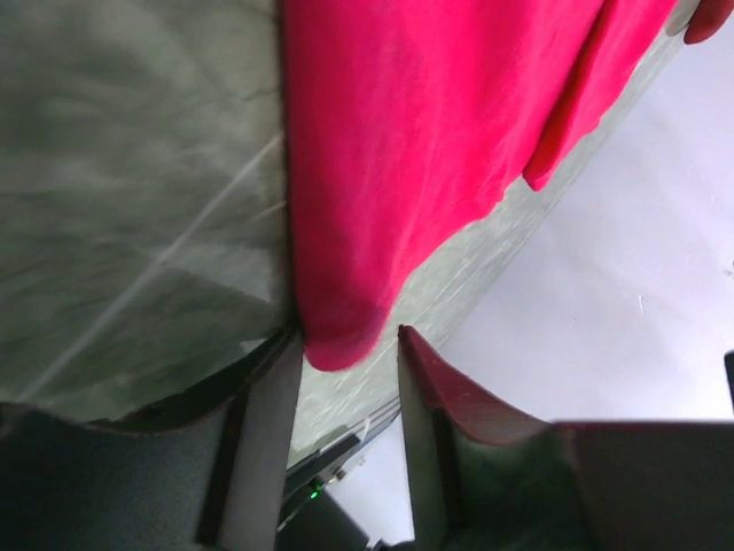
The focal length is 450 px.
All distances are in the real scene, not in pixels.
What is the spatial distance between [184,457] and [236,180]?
0.05m

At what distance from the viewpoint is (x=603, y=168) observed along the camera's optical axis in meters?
0.50

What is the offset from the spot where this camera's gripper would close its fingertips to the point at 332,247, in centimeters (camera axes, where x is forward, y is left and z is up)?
(-3.7, 0.2, 2.5)

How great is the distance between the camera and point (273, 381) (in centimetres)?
10.4

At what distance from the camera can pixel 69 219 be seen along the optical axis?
6.5 centimetres

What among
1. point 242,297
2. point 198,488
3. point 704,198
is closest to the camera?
point 198,488

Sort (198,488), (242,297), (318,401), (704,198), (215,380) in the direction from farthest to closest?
(704,198) > (318,401) > (242,297) > (215,380) > (198,488)

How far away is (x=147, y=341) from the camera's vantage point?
0.10 meters

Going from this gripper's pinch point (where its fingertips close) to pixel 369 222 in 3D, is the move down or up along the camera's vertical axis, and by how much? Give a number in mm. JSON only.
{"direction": "up", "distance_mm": 32}

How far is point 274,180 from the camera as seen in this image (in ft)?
0.31

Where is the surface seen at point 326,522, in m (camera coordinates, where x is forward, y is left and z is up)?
(0.313, 0.027, -0.171)

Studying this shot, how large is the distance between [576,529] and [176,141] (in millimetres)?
71

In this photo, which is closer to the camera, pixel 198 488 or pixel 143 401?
pixel 198 488

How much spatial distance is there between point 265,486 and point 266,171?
0.07 metres

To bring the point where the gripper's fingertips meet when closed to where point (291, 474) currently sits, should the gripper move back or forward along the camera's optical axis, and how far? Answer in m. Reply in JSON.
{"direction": "forward", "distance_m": 0.162}

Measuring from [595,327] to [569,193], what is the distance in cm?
15.5

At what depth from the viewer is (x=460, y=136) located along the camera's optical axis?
0.14m

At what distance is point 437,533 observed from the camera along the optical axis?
7.2cm

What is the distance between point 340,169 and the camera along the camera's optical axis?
0.308ft

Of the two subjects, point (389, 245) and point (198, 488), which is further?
point (389, 245)

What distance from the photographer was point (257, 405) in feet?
0.30

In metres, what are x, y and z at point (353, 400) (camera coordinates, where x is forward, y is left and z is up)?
(0.310, 0.008, -0.084)

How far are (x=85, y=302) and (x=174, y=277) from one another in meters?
0.02

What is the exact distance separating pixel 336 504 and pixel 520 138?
288mm

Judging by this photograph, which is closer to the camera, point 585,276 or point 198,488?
point 198,488

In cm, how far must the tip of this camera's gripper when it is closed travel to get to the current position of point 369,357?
11.9

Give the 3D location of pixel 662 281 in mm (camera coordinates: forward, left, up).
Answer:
(476, -318, -4)
